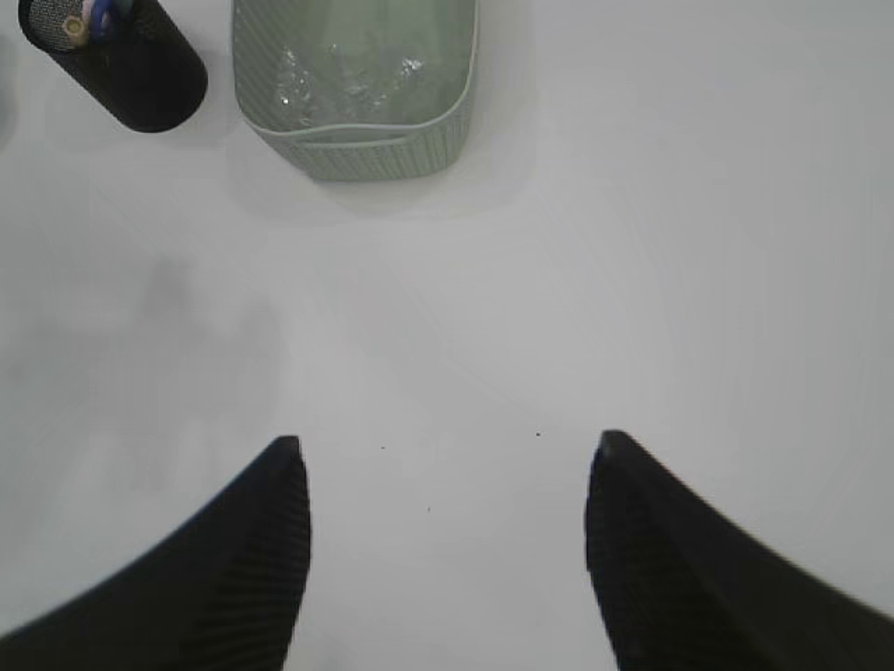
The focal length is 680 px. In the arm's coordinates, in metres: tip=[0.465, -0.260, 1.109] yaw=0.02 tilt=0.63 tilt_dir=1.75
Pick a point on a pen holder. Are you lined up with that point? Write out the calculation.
Pen holder: at (132, 70)
Where the gripper would land if lowered straight down: (493, 445)
Gap right in the picture ~ -0.237 m
Gap up in the picture ~ 0.251 m
Picture right, in the arm's axes = (cos(yaw), sin(yaw)) = (cos(0.02), sin(0.02)) = (1.000, 0.020)
Picture up, in the arm's axes = (-sin(yaw), cos(yaw)) = (-0.020, 1.000)
Move = gap right * picture right + gap up * picture up = -0.237 * (1.000, 0.020) + 0.251 * (-0.020, 1.000) = (-0.242, 0.246) m
New position = tip + move = (0.465, -0.260) + (-0.242, 0.246) = (0.223, -0.014) m
Length of the move = sqrt((-0.242)**2 + 0.246**2) = 0.345 m
Lined up (within 0.02 m)? 0.345 >= 0.02, so no
